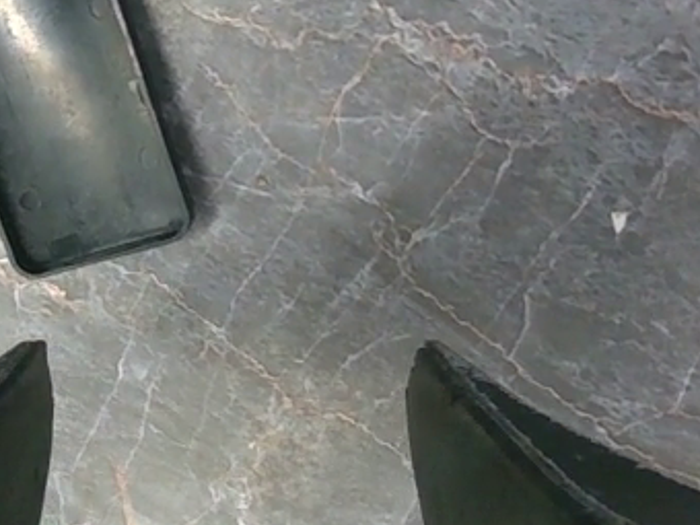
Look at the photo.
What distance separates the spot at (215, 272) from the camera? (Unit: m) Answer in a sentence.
The range from the camera to the spot at (215, 272) is 0.171 metres.

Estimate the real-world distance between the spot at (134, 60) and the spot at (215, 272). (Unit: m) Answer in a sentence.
The distance separating the spot at (134, 60) and the spot at (215, 272) is roughly 0.043 metres.

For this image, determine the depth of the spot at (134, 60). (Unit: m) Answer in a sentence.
The distance from the camera to the spot at (134, 60) is 0.154 metres.

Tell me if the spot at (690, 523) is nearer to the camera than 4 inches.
Yes

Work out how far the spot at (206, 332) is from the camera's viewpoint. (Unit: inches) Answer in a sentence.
Relative to the camera, the spot at (206, 332) sits at a depth of 6.9 inches.

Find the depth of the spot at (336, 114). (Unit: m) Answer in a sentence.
From the lens, the spot at (336, 114) is about 0.161 metres away.

